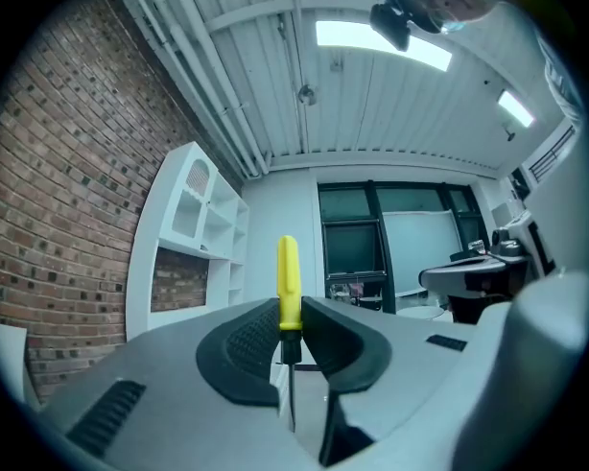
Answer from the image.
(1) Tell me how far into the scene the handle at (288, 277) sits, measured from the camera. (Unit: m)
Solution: ~0.12 m
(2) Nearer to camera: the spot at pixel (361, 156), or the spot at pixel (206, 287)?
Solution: the spot at pixel (206, 287)
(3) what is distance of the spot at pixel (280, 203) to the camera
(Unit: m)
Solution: ~1.89 m
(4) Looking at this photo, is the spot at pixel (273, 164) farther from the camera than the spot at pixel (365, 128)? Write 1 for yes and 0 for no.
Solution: 1
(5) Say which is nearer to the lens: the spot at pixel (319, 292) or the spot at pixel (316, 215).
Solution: the spot at pixel (319, 292)
